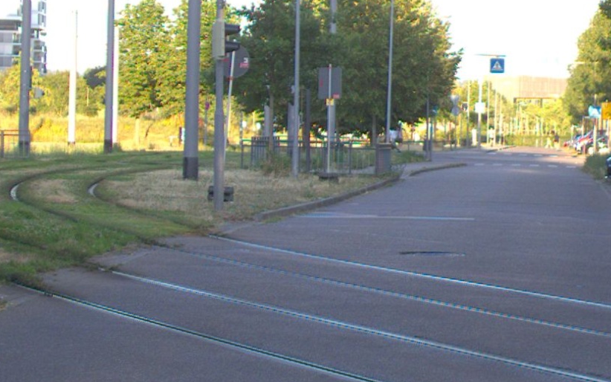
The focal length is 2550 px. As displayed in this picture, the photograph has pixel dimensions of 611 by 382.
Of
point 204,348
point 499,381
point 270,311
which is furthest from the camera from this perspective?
point 270,311

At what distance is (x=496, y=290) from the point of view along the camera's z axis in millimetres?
23469

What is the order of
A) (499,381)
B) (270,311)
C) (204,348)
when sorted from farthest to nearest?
(270,311) → (204,348) → (499,381)

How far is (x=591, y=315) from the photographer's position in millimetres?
20763

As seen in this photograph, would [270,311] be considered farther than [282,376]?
Yes

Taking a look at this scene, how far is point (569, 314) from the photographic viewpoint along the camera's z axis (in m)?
20.7

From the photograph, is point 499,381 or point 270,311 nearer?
point 499,381

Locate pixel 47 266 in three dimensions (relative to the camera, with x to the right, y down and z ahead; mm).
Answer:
(-2440, 711, 24114)

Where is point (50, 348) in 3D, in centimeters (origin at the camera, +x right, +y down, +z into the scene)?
(-167, 103, 1671)

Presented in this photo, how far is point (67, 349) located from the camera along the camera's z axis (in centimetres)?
1667

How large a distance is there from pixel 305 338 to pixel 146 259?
347 inches

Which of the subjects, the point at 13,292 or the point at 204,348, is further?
the point at 13,292

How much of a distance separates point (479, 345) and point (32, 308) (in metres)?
4.05

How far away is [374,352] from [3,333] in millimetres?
2752

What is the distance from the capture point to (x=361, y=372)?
15.8m

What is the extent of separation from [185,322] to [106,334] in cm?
122

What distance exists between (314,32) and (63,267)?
132ft

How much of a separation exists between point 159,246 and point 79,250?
86.2 inches

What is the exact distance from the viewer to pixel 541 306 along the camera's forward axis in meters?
21.6

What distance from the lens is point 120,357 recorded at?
53.4 feet

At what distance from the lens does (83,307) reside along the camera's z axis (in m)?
20.2

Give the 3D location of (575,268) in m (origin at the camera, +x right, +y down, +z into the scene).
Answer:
(2.91, 0.83, 27.36)

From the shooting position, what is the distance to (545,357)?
17.0 m
